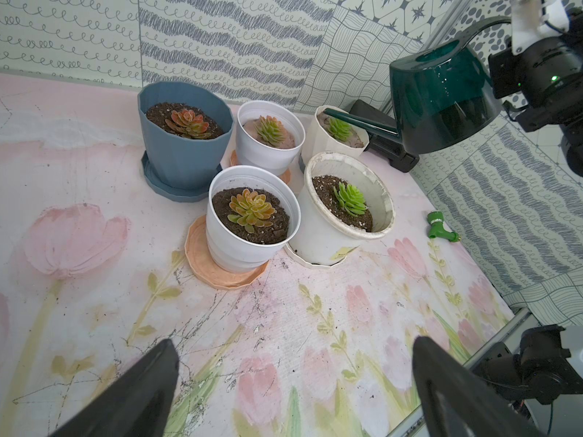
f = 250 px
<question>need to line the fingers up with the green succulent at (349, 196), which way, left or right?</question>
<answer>right</answer>
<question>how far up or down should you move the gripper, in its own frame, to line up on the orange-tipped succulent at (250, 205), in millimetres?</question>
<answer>down: 54</answer>
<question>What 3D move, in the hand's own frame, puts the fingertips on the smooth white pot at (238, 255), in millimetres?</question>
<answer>left: 74, then down: 102, then forward: 198</answer>
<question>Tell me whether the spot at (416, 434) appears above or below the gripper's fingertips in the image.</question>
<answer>Below.</answer>
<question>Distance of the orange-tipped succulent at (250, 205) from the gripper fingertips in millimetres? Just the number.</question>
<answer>253</answer>
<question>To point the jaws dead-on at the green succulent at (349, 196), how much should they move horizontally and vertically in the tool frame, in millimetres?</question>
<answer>right: 92, then down: 76</answer>
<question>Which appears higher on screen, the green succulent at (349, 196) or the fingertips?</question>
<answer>The green succulent at (349, 196).</answer>
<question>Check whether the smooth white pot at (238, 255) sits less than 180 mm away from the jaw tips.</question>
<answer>No.</answer>
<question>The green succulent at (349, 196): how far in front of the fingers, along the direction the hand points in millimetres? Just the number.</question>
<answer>320</answer>
